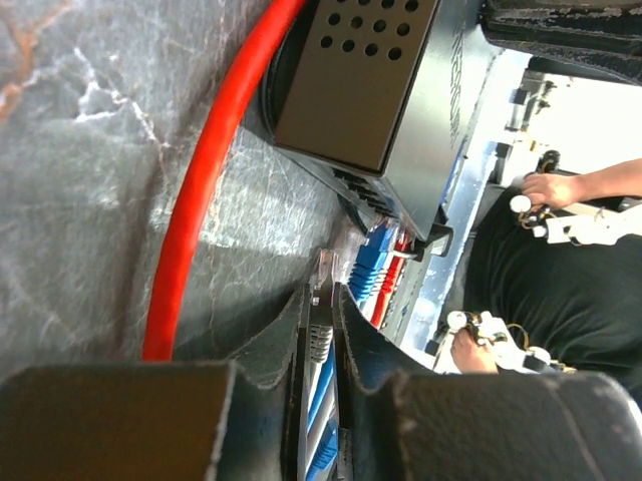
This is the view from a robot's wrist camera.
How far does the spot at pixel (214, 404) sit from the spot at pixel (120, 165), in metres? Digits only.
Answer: 0.050
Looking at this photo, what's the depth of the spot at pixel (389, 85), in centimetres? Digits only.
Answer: 7.8
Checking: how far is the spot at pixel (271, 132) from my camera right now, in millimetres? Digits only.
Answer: 100
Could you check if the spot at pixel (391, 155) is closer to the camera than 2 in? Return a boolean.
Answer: false
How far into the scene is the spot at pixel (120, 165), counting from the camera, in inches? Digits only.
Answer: 2.6
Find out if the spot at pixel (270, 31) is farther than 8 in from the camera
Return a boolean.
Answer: false
